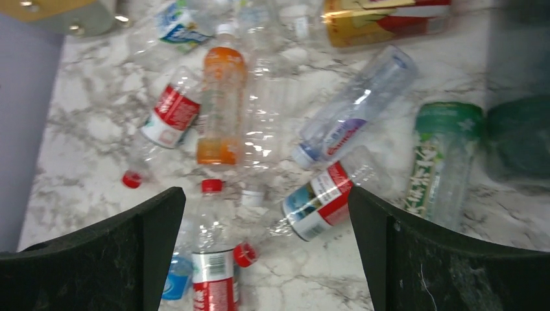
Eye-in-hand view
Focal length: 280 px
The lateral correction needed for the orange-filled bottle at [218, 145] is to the left.
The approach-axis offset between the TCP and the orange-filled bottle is 18.5 centimeters.
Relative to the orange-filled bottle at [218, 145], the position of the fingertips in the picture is lower.
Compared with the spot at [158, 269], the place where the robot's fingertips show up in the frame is higher.
